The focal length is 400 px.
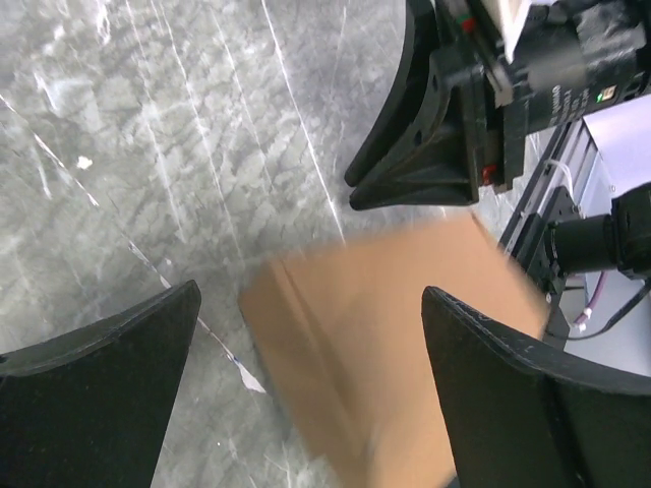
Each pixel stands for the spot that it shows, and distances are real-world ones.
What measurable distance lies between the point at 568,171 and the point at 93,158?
577 millimetres

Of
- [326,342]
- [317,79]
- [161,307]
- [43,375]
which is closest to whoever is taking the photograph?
[43,375]

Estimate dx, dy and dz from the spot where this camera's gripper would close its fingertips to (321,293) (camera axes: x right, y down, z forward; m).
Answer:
(0.005, 0.005, 0.042)

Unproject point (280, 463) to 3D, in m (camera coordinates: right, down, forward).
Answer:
(-0.025, 0.122, 0.223)

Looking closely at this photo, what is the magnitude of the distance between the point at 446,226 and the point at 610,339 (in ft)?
1.47

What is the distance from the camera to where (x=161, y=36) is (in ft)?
0.73

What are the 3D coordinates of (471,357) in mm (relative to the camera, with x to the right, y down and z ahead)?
(37, 28, 100)

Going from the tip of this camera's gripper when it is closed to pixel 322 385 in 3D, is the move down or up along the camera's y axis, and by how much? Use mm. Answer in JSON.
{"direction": "down", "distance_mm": 47}

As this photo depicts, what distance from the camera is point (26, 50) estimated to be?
18.2 cm

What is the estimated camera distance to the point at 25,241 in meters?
0.17

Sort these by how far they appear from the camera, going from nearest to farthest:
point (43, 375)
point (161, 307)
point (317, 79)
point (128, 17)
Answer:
point (43, 375) < point (161, 307) < point (128, 17) < point (317, 79)

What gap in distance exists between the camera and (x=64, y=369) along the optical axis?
74 millimetres

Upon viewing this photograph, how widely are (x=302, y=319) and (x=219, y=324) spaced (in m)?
0.06

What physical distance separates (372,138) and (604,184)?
0.58 metres

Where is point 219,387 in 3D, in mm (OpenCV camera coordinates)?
(-55, 75, 210)

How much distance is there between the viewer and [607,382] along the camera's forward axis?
0.210 ft

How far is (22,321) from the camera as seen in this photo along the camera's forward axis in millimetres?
164

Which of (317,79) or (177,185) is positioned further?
(317,79)

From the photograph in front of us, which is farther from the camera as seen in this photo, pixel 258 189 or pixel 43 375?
pixel 258 189

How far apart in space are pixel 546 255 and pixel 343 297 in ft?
1.15

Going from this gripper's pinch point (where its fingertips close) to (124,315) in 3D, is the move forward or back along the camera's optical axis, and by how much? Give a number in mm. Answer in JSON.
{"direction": "back", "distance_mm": 41}

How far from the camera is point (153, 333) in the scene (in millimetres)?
112

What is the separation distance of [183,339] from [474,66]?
153 millimetres

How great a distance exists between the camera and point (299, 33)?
28.9 cm

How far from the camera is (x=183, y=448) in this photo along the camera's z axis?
0.635ft

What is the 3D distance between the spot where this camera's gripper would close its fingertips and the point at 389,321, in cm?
7.1
